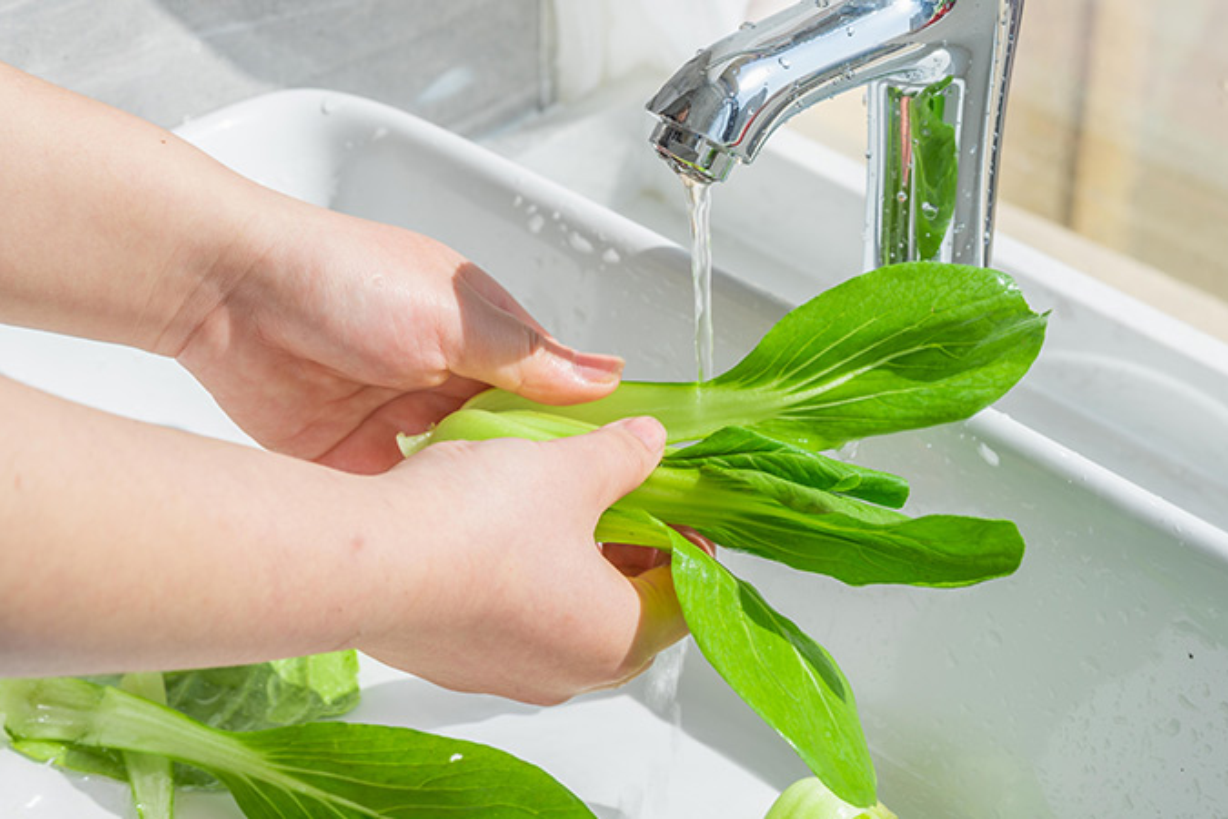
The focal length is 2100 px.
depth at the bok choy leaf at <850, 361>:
62.4 cm
